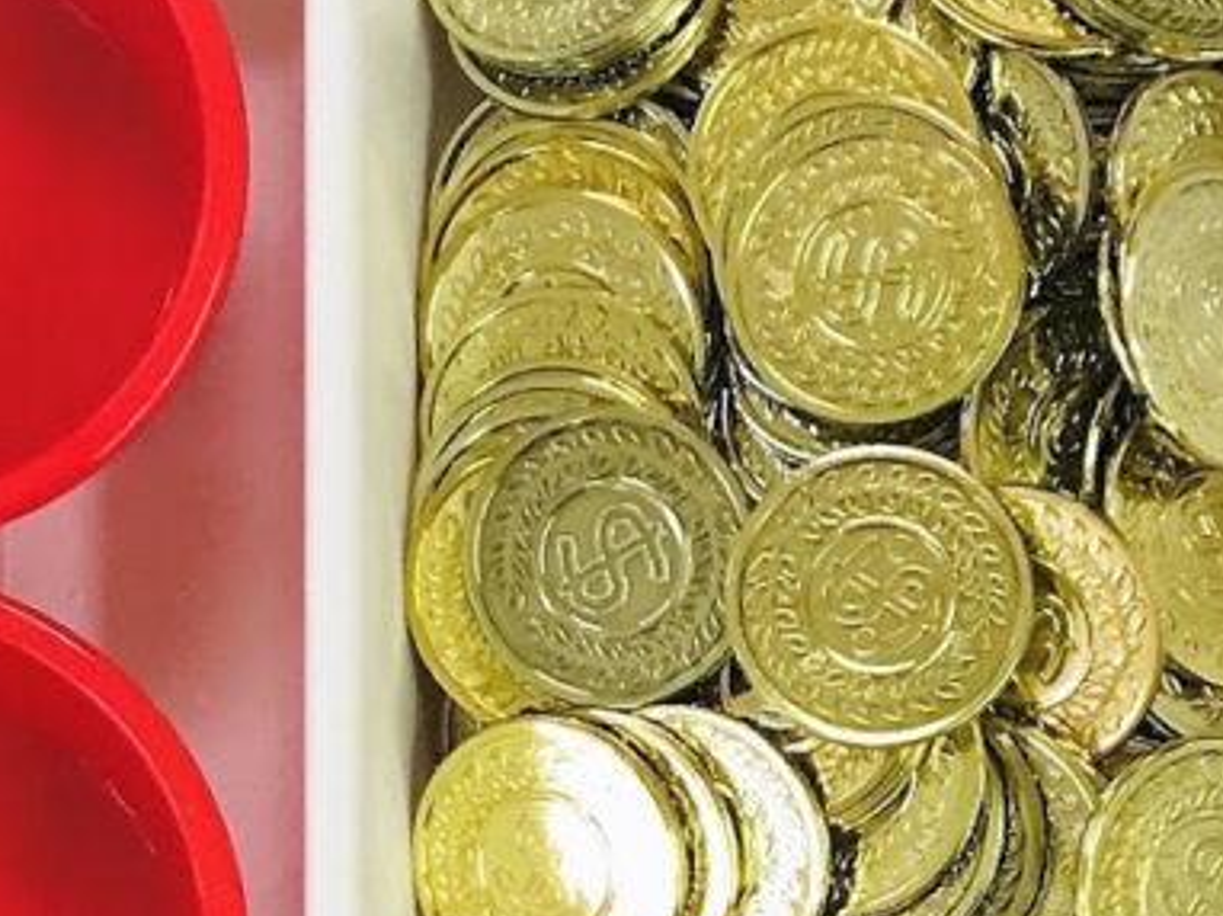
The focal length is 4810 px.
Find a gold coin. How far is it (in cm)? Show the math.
Position in the image: (882, 597)
Opposite edges: (731, 616), (1032, 574)
Span in the image = √((1032 − 731)² + (616 − 574)²) = 304 px
Real span ≈ 3.4 cm
Depth = focal length × real span / span in the image = 4810 × 3.4 / 304 = 53.8 cm
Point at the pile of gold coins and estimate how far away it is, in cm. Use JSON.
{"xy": [872, 424], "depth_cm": 54.4}
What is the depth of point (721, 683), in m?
0.552
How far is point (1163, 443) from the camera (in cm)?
55.4
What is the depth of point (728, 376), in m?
0.554
